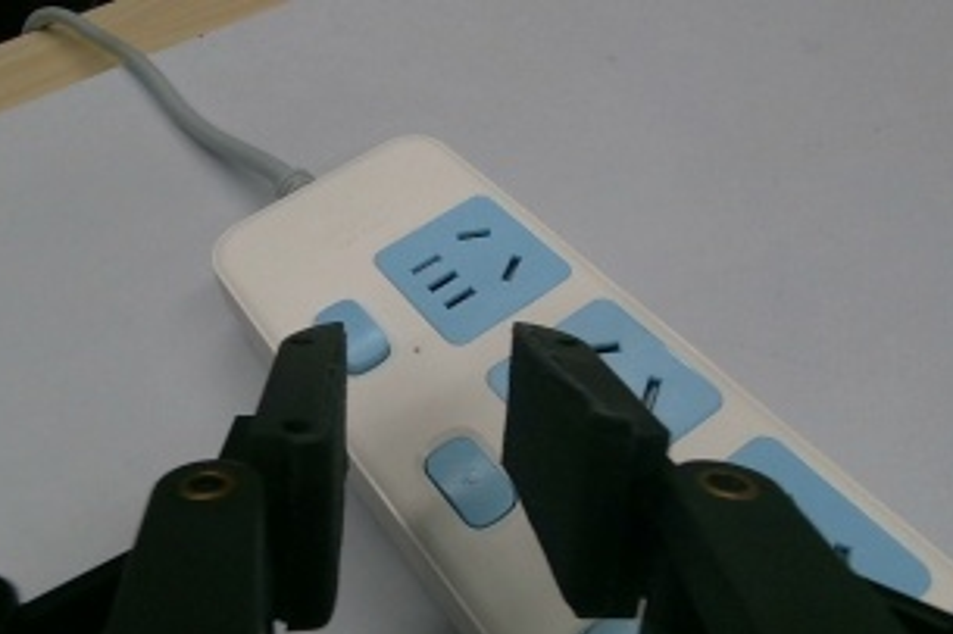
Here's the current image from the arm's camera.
length estimate for the blue button at x=470, y=476:
1.8cm
the blue button at x=470, y=476 width across:
1.1cm
direct distance the blue button at x=470, y=476–the strip at x=470, y=282:
4.7cm
